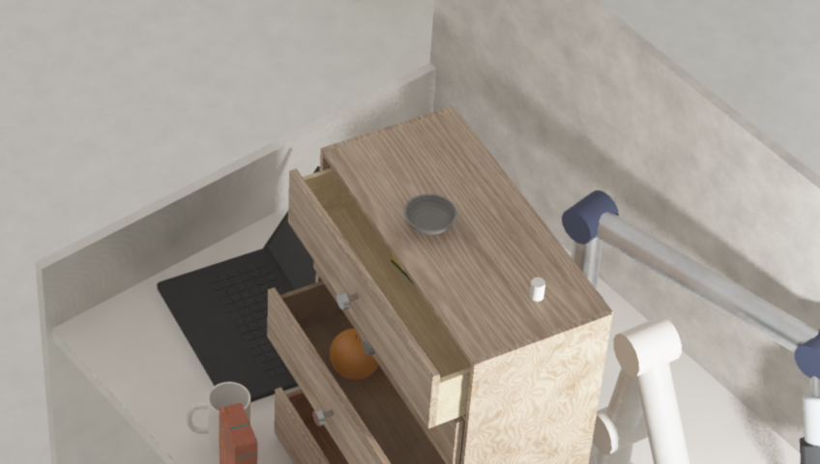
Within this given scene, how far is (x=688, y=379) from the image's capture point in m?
4.395

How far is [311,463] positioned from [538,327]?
66.4 centimetres

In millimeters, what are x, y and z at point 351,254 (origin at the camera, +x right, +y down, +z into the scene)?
(-87, 34, 3697)

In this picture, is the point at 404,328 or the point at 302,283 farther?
the point at 302,283

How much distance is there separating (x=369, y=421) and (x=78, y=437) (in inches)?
35.50

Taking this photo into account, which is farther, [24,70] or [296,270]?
[24,70]

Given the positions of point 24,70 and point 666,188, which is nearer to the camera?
point 666,188

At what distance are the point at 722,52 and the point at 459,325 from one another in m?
2.946

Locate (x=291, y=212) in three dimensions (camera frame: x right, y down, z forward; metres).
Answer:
(-0.183, -0.031, 3.866)

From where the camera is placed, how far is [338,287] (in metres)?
3.777

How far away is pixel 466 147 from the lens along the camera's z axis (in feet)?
12.648

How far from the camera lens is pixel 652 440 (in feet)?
12.961

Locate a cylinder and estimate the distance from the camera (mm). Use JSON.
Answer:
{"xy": [537, 289], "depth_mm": 3618}

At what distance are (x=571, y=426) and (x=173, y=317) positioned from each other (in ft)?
3.109

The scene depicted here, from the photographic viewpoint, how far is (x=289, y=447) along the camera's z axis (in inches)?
165.13

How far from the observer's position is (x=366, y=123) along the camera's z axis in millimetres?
4654

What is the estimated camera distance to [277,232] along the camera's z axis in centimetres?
452.8

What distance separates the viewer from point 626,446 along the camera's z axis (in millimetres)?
4089
